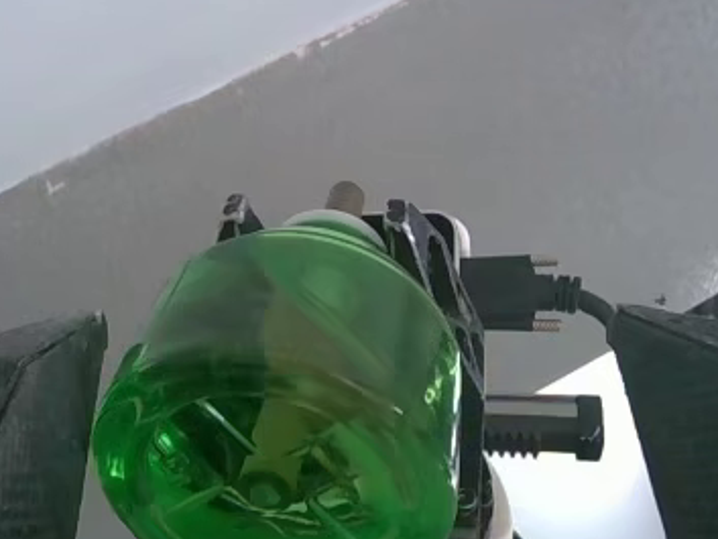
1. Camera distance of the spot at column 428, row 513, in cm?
9.5
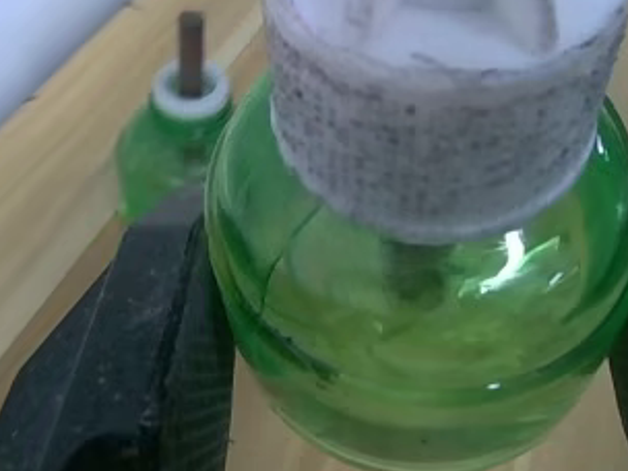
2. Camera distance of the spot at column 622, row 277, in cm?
7.2
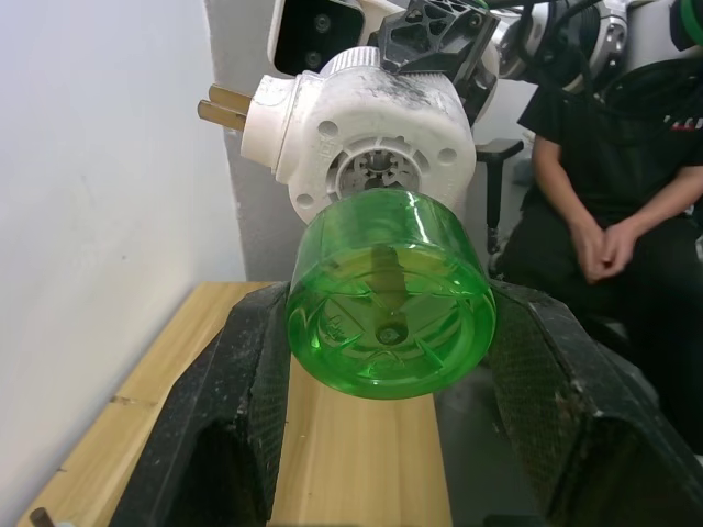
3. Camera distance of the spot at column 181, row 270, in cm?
61.3
